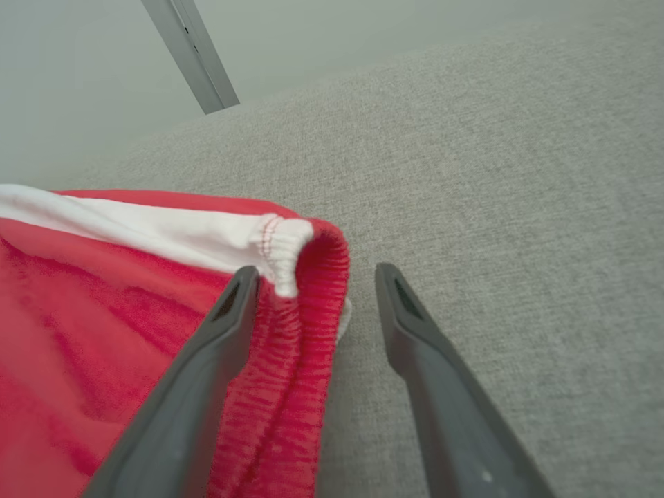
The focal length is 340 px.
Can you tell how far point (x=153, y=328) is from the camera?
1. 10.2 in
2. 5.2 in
2. 5.2 in

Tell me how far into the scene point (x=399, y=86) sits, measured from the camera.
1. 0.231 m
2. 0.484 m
1. 0.231 m

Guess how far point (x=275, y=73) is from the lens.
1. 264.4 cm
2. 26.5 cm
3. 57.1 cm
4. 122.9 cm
3. 57.1 cm

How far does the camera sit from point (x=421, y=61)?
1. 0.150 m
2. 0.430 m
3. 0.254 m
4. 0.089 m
3. 0.254 m

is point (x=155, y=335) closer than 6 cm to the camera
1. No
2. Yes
1. No

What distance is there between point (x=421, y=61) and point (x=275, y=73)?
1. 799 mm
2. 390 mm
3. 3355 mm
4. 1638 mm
2. 390 mm

